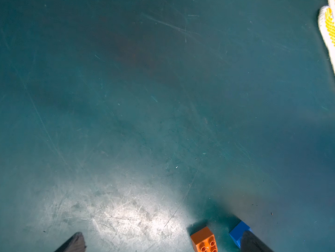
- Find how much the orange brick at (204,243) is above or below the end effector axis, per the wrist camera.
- Down 14.4 cm
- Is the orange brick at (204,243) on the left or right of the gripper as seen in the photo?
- Right
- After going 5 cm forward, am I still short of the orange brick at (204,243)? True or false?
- True
